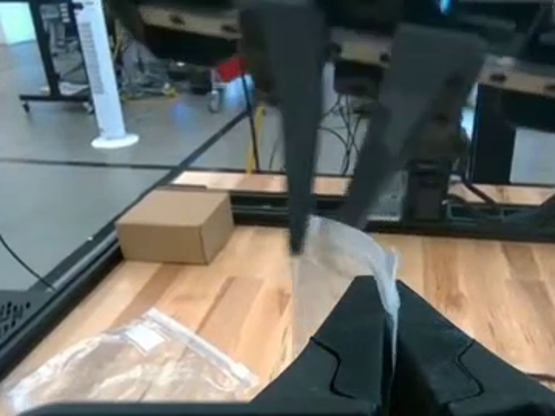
Checking: how far is the spot at pixel 265,36 from my camera right now? Report lengths in mm.
Answer: 169
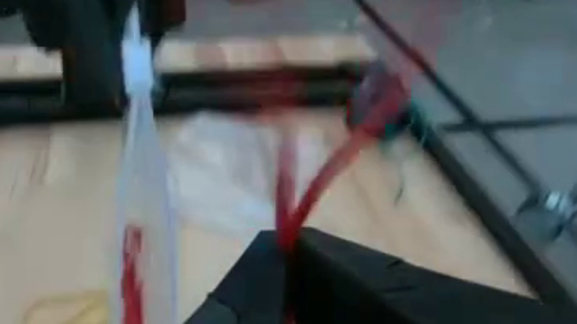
Checking: how far is the spot at pixel 435,26 from my camera right now? Report lengths in mm.
Answer: 2793
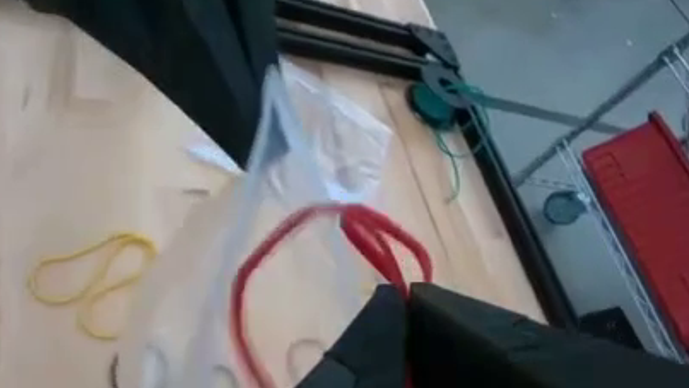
Checking: how far is the spot at pixel 595,163 from my camera right now? Report lengths in mm.
Answer: 1444
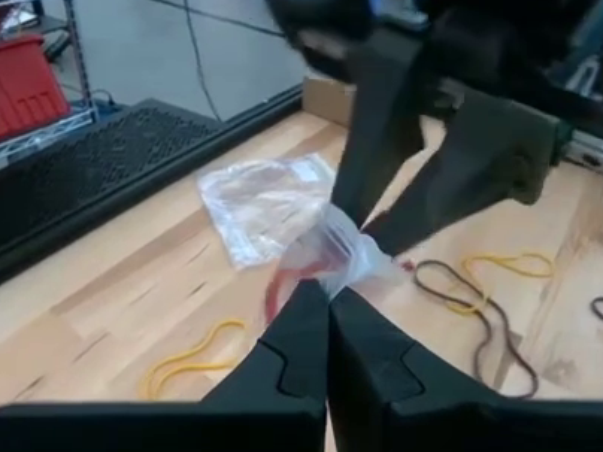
Checking: how far is the spot at pixel 167,390 from my camera right now? Report lengths in mm.
Answer: 326
